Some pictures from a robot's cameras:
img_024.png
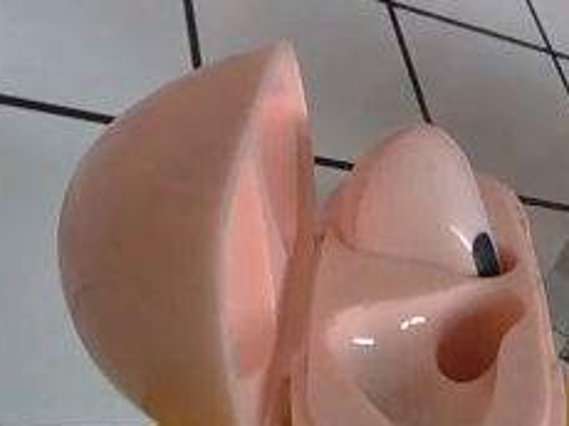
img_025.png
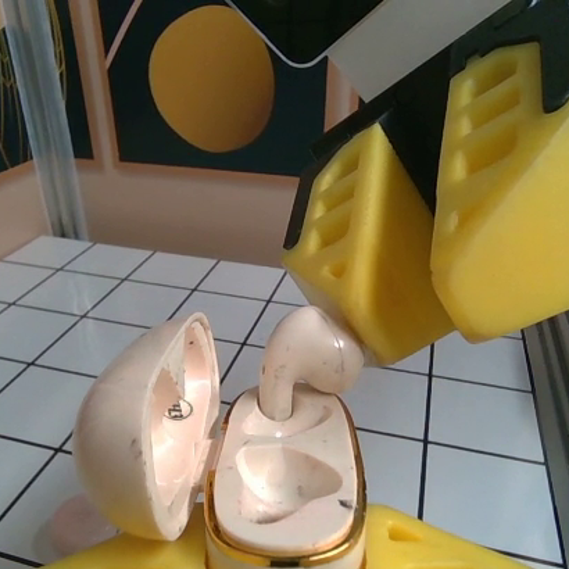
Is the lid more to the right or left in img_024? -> Left.
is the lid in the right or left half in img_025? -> Left.
